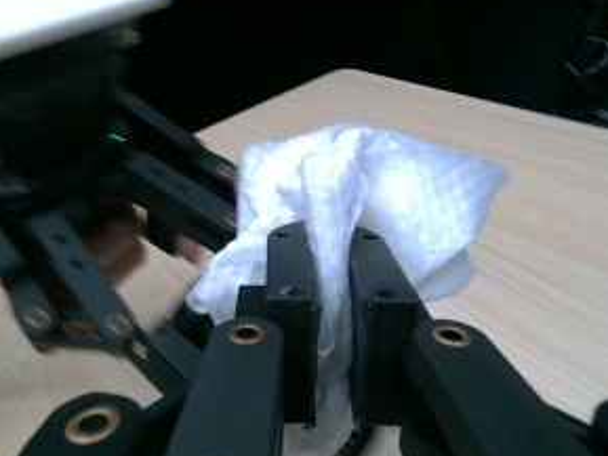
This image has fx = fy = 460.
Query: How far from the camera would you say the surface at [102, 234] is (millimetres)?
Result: The camera is 182 mm from the surface at [102, 234].
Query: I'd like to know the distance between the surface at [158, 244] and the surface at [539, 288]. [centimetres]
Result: About 25.2 cm apart.
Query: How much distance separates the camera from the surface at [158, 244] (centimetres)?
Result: I'd say 18.8 cm.
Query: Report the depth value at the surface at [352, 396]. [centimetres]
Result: Its depth is about 8.4 cm.
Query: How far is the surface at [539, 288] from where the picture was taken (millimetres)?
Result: The surface at [539, 288] sits about 313 mm away.
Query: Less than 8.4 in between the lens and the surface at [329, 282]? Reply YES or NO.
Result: YES
